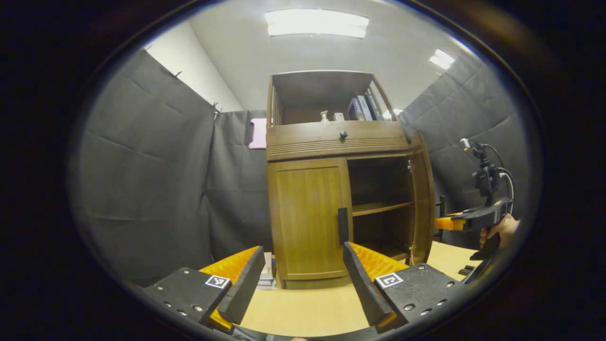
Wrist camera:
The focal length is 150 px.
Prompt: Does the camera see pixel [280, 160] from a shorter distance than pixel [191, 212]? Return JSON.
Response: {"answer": true}

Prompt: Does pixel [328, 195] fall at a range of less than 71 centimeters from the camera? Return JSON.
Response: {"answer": true}

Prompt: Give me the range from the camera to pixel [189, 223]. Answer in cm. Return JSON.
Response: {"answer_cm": 82.5}

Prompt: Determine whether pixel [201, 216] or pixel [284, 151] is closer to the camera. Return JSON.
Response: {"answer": "pixel [284, 151]"}

